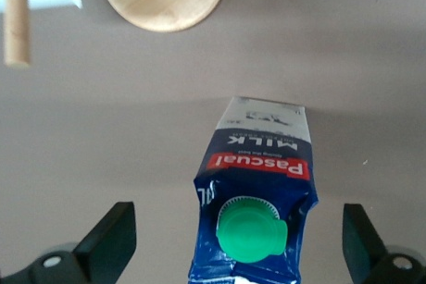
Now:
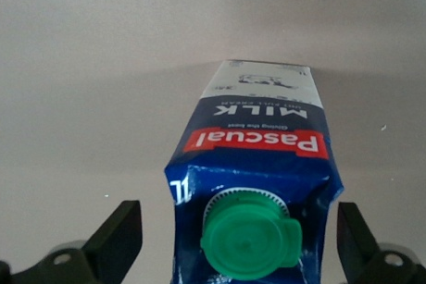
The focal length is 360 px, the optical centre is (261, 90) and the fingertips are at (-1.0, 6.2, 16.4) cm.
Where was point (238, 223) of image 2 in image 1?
[243, 221]
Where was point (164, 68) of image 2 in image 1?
[183, 100]
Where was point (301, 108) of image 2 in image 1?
[293, 142]
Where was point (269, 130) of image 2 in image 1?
[268, 157]
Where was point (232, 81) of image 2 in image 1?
[241, 117]
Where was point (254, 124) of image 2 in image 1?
[257, 152]
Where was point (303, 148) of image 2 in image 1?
[292, 171]
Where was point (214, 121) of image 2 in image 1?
[228, 148]
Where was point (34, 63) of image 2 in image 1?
[76, 89]
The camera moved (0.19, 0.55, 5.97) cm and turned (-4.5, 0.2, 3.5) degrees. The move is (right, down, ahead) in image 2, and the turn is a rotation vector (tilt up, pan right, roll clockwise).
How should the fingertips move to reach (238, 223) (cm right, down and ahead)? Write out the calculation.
In image 1: (243, 221)
Lens distortion: small
Without the rotation = (243, 221) rotated by (4.5, -0.2, -3.5) degrees = (249, 191)
Shift in y = 191 - 223 = -32 px
Pixels from centre = 191 - 90 = 101 px
Depth = (focal length * move down - pixels from centre * move ahead) / shift = (360 * 0.55 - 101 * 5.97) / (-32) = (198 - 602.97) / (-32) = -404.97 / (-32) = 12.7 cm
Right of the camera = (x - centre x) * depth / focal length = (238 - 261) * 12.7 / 360 = -0.8 cm
Down from the camera = (y - centre y) * depth / focal length = (223 - 90) * 12.7 / 360 = 4.7 cm
From the fingertips = (right, down, depth) - fingertips = (-0.8, 4.7, 12.7) - (-1.0, 6.2, 16.4) = (0.2, -1.5, -3.7) cm
Between the fingers? maybe
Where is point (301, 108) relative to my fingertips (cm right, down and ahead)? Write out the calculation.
In image 1: (293, 142)
Lens distortion: small
Without the rotation = (293, 142) rotated by (4.5, -0.2, -3.5) degrees = (294, 111)
Shift in x = 294 - 301 = -7 px, too small to triangulate
Depth ~ 19.2 cm
Right of the camera = (x - centre x) * depth / focal length = (301 - 261) * 19.2 / 360 = 2.1 cm
Down from the camera = (y - centre y) * depth / focal length = (108 - 90) * 19.2 / 360 = 1.0 cm
From the fingertips = (right, down, depth) - fingertips = (2.1, 1.0, 19.2) - (-1.0, 6.2, 16.4) = (3.1, -5.2, 2.8) cm
Between the fingers? no
